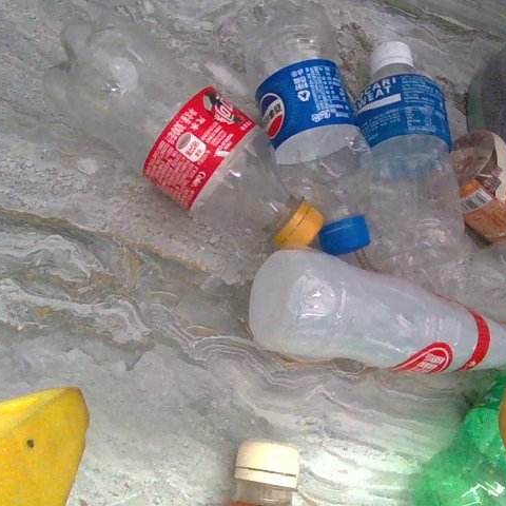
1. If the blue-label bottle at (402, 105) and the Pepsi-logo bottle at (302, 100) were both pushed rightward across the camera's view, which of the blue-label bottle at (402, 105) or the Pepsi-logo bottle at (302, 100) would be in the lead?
the blue-label bottle
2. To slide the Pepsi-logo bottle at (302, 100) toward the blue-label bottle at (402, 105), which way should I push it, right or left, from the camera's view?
right
